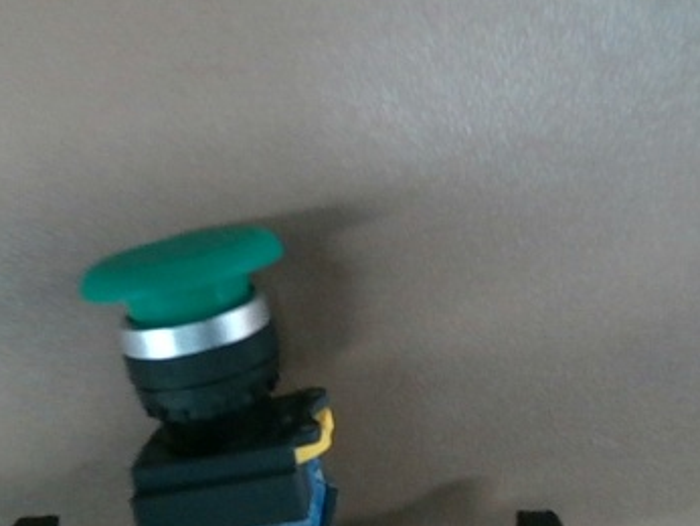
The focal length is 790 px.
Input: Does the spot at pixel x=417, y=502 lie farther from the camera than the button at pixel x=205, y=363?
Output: Yes.
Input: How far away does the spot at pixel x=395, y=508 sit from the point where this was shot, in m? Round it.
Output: 0.17 meters.
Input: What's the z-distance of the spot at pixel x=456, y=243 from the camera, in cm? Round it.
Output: 16 centimeters.
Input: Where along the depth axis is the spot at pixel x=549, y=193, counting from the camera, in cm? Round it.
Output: 16 centimeters.
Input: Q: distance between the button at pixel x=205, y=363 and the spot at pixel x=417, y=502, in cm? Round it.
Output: 6 centimeters.
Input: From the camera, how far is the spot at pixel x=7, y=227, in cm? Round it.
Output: 17 centimeters.
